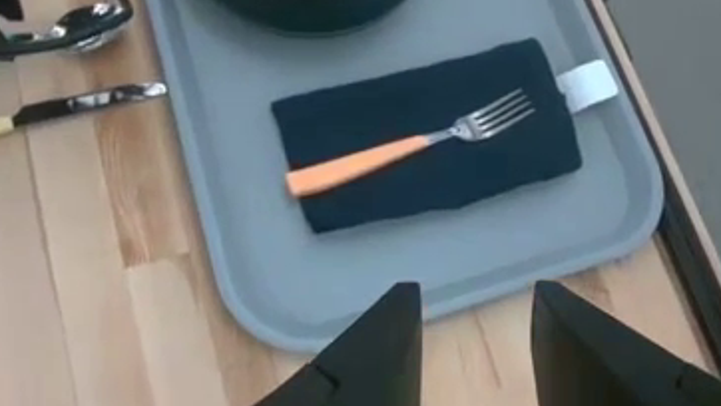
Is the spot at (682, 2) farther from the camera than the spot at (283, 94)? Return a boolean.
True
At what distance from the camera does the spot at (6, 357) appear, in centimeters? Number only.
42.9
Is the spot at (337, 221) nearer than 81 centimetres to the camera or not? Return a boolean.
True
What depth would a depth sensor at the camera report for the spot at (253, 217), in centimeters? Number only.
47.4
